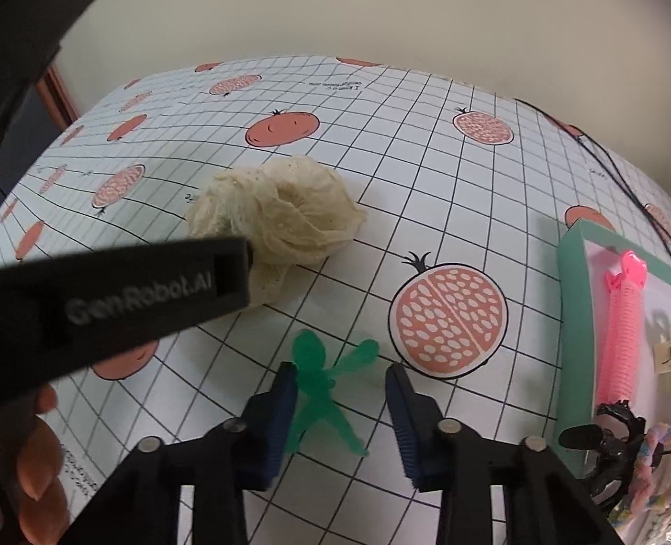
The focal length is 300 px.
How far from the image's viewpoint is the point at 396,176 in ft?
0.664

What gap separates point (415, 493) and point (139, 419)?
148 mm

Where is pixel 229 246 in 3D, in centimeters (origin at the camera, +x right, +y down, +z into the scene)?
(-2.6, -0.7, 7.0)

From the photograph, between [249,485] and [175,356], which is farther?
[175,356]

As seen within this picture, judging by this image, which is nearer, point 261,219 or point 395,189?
point 261,219

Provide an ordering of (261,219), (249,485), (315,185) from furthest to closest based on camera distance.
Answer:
(315,185) > (261,219) > (249,485)

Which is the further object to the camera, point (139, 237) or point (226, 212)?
point (139, 237)

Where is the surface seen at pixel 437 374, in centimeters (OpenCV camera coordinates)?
(4.9, 4.9, 12.9)

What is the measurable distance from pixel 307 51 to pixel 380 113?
0.907 ft

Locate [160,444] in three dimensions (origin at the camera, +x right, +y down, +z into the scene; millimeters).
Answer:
(-49, 47, 61)

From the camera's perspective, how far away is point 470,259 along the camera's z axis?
0.162 metres

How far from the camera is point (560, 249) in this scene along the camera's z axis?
0.512ft

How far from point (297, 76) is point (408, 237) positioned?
0.297 meters

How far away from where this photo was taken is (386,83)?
29.7cm

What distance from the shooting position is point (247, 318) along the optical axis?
0.151 metres

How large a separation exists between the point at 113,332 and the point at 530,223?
228mm

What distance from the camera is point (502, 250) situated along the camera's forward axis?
164mm

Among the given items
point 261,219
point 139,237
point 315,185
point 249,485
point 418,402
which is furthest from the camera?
point 139,237

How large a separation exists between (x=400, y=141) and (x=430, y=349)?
0.173 metres

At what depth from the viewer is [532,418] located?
0.111 meters

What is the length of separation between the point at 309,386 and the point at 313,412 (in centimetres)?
1.3

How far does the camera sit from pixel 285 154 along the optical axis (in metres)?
0.225

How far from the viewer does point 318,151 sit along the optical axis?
0.223 m
